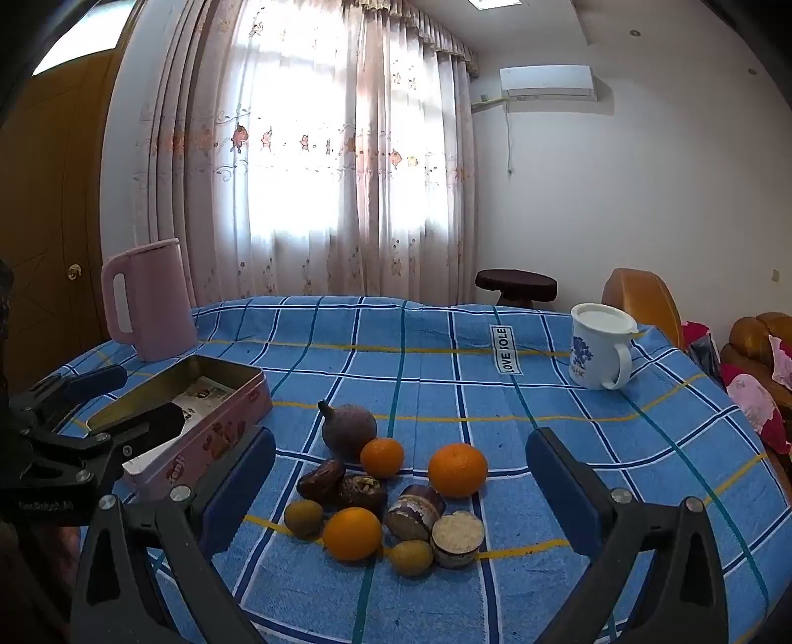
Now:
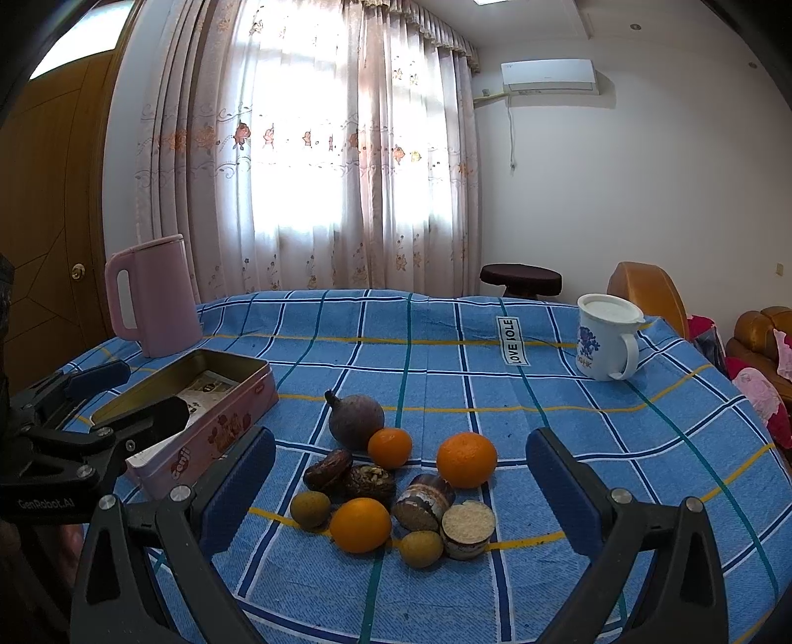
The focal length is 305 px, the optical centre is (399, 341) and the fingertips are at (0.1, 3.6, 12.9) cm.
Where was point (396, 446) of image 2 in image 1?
[388, 456]
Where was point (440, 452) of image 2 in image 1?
[431, 462]
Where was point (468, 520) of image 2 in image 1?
[458, 531]
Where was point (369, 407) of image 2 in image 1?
[361, 418]
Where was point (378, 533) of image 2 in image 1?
[370, 541]
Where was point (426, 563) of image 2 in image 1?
[416, 572]
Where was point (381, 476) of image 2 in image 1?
[373, 486]
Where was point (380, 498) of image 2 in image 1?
[372, 508]
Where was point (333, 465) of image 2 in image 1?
[326, 475]
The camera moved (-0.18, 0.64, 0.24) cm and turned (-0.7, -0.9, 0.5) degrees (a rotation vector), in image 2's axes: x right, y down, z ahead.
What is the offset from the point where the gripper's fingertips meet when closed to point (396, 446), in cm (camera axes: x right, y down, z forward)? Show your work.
Same point in image 1: (388, 456)
Lens distortion: small
Corrected for the turn = (388, 456) rotated by (0.7, 0.9, -0.5) degrees = (394, 452)
Parallax in y = 452 - 446 = 6 px, too small to triangulate
Depth by eye ≈ 23.1 cm
Right of the camera ≈ -0.2 cm
Down from the camera ≈ 8.3 cm
From the fingertips = (right, down, depth) - fingertips = (-0.2, 8.3, 23.1) - (0.1, 3.6, 12.9) = (-0.3, 4.7, 10.2) cm
Is that point where the fingertips would close? no
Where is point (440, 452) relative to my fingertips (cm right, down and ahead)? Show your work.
Same point in image 1: (431, 462)
Lens distortion: small
Corrected for the turn = (431, 462) rotated by (0.7, 0.9, -0.5) degrees = (437, 458)
Parallax in y = 458 - 452 = 6 px, too small to triangulate
Depth by eye ≈ 22.3 cm
Right of the camera ≈ 3.2 cm
Down from the camera ≈ 8.5 cm
From the fingertips = (right, down, depth) - fingertips = (3.2, 8.5, 22.3) - (0.1, 3.6, 12.9) = (3.1, 4.9, 9.4) cm
Is that point where the fingertips would close? no
